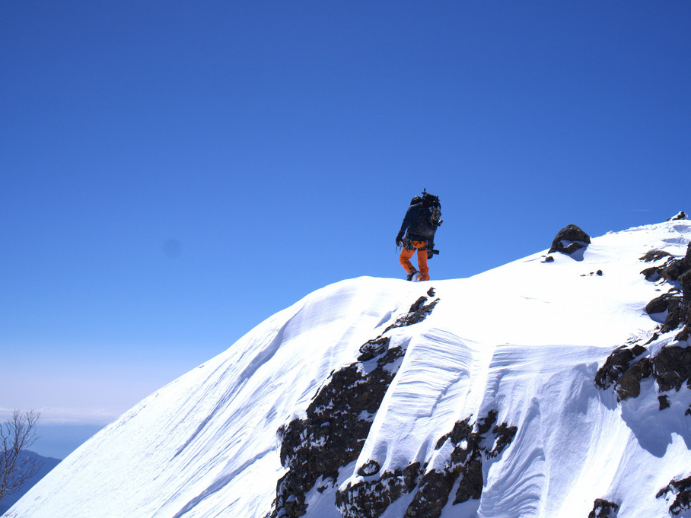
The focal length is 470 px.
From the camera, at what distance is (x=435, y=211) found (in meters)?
15.3

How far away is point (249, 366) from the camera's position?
46.0ft

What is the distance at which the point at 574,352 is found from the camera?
640 centimetres

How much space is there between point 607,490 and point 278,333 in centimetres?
1052

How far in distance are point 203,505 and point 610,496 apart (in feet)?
26.4

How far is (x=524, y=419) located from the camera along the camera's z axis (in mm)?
5947

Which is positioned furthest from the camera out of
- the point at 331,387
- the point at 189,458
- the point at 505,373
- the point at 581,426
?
the point at 189,458

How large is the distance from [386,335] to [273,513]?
11.6 feet

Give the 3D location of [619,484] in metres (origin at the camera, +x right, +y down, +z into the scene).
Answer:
(2.84, 2.33, 4.80)

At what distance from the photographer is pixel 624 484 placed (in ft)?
15.7

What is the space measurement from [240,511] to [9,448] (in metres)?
15.1

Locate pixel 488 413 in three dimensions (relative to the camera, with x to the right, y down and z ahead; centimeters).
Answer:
(190, 206, 622)

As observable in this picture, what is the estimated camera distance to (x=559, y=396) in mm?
6002

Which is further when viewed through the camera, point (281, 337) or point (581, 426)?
point (281, 337)

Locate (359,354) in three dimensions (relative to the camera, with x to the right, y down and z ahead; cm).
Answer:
(27, 180, 882)

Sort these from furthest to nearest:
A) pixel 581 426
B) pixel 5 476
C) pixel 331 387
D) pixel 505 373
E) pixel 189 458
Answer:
1. pixel 5 476
2. pixel 189 458
3. pixel 331 387
4. pixel 505 373
5. pixel 581 426

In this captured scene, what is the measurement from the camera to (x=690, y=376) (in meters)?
5.03

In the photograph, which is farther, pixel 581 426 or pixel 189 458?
pixel 189 458

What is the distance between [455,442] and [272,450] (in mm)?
4998

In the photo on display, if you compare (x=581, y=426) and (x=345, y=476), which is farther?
(x=345, y=476)

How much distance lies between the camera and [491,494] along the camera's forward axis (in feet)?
18.0

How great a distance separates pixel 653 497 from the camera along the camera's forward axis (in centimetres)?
449

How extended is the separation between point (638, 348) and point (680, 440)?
127cm
